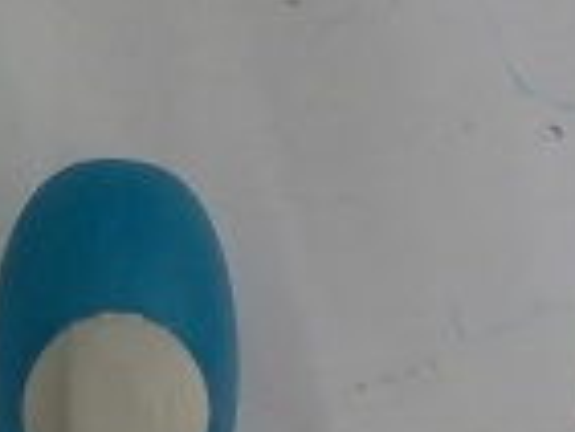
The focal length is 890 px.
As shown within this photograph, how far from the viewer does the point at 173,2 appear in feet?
1.15

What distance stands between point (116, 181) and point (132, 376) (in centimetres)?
5.6

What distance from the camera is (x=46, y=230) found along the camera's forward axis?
17.8 cm

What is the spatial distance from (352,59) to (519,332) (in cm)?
12.8

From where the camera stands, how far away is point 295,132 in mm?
359

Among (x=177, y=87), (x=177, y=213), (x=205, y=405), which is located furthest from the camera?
(x=177, y=87)

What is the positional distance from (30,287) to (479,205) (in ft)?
0.79

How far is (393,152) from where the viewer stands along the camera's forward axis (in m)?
0.37

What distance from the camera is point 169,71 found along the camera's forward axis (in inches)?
13.74

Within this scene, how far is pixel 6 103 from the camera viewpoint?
33.4 cm

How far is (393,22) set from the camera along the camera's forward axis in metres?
0.37

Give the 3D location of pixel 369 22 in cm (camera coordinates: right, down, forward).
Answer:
(3.1, -7.8, 36.9)

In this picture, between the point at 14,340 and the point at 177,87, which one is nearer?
the point at 14,340

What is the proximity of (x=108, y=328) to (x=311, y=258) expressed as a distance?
209 millimetres

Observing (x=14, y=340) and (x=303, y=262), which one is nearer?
(x=14, y=340)

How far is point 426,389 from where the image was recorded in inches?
14.37

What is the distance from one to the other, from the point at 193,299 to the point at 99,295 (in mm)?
21

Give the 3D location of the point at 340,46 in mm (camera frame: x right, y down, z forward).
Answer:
(20, -68, 366)

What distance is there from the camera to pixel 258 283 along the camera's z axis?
35.2 cm

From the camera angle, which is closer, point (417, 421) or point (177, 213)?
point (177, 213)

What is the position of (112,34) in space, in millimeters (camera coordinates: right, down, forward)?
(-70, -72, 345)

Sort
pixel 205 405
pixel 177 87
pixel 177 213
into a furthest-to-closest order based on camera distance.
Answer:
pixel 177 87 > pixel 177 213 > pixel 205 405

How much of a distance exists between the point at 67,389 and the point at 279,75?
231mm
